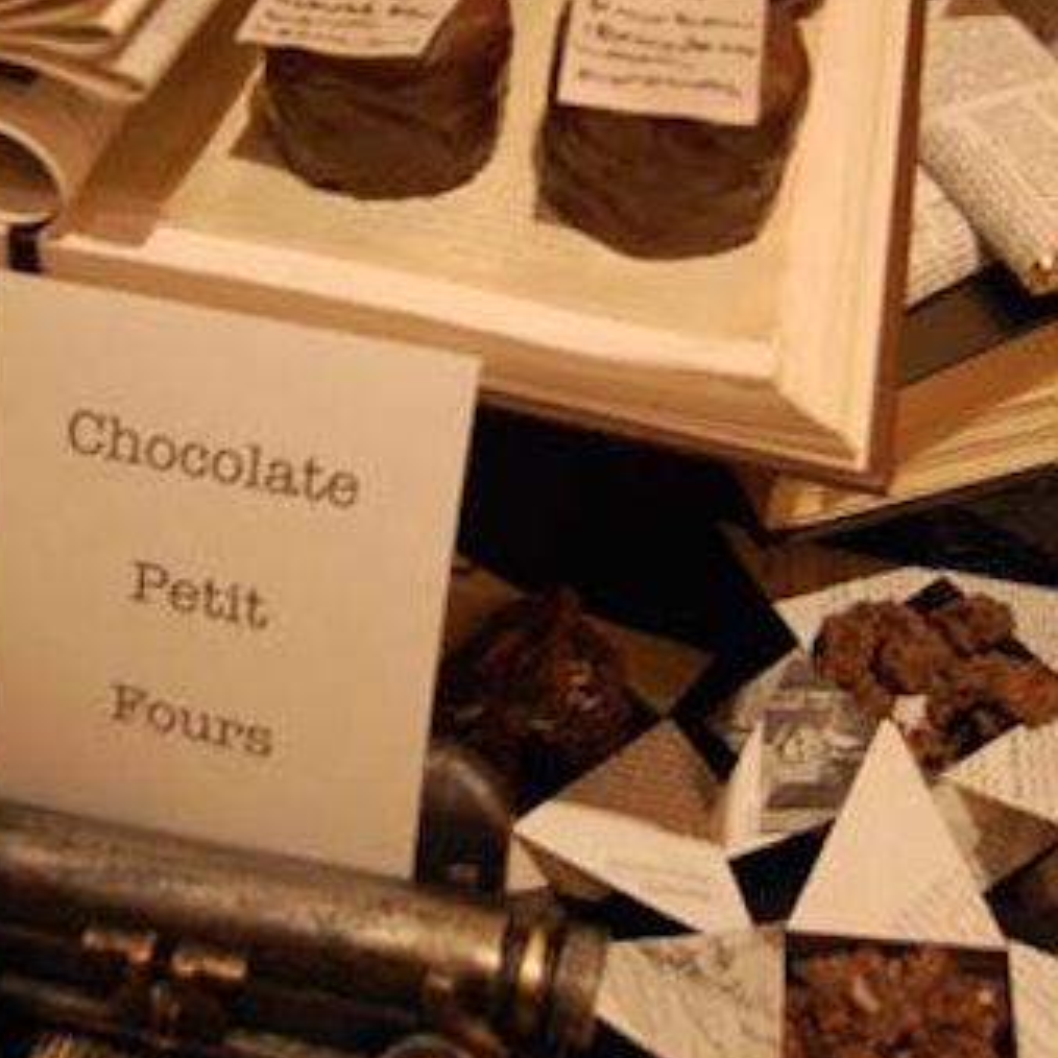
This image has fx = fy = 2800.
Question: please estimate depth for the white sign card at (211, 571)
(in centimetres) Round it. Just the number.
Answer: 56

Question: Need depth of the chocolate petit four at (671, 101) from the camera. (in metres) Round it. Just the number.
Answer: 0.56

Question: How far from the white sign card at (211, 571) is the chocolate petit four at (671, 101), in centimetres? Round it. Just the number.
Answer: 13

